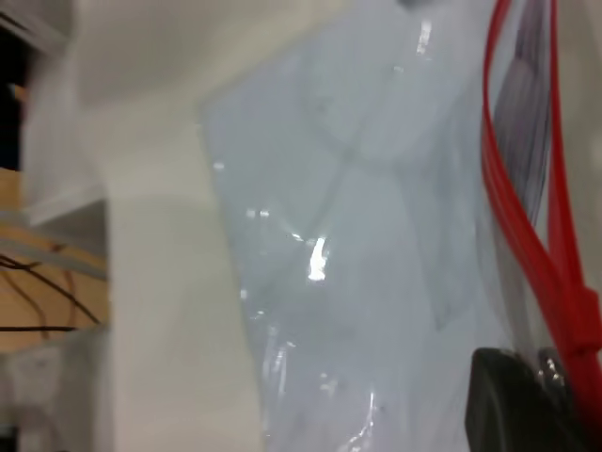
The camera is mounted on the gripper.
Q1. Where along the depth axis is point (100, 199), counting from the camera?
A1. From where the picture was taken, point (100, 199) is about 84.0 centimetres away.

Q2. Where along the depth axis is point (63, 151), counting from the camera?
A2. From where the picture was taken, point (63, 151) is about 91.0 centimetres away.

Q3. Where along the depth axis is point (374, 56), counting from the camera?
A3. From where the picture was taken, point (374, 56) is about 33.1 centimetres away.

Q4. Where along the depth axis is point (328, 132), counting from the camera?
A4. From where the picture was taken, point (328, 132) is about 33.2 centimetres away.

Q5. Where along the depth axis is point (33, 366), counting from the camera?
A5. From where the picture was taken, point (33, 366) is about 68.9 centimetres away.

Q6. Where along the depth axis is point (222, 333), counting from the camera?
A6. From where the picture was taken, point (222, 333) is about 33.0 centimetres away.

